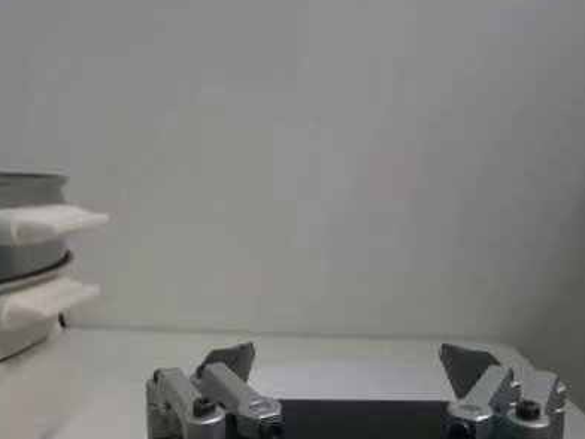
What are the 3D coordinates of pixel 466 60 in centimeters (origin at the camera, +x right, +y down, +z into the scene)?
(23.5, -21.3, 64.9)

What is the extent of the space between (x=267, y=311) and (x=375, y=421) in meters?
0.554

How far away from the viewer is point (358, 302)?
0.689m

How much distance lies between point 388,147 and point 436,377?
12.10 inches

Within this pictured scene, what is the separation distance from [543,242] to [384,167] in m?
0.251

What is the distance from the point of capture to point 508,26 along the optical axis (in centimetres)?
64.1

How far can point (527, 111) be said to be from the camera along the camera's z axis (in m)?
0.649

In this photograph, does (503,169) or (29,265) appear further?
(503,169)

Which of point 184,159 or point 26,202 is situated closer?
point 26,202

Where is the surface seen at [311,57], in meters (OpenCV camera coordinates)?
(0.027, -0.216, 0.663)

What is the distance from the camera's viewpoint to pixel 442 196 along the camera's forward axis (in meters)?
0.668

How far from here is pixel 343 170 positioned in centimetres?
67.4

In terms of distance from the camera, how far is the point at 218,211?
69.2 cm

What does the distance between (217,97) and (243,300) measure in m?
0.283

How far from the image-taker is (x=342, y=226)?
681 mm

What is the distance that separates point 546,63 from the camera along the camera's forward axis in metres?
0.642

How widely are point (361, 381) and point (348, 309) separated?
18.1cm

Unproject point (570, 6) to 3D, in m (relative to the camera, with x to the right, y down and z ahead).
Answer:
(0.372, -0.283, 0.633)

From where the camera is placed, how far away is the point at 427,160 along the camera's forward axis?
66.5 centimetres

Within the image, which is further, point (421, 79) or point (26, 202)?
point (421, 79)

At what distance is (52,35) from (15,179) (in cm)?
41.7
